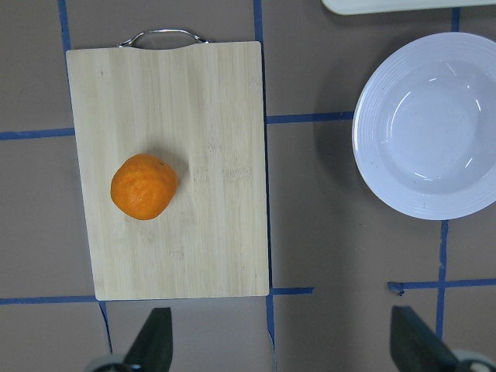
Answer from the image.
Looking at the picture, what's the actual width of the orange at (144, 187)? Reply in plain English. 0.071 m
In three-dimensional space, how far apart are the white round plate at (429, 124) and the orange at (144, 187)? Reply in plain English. Looks like 0.362 m.
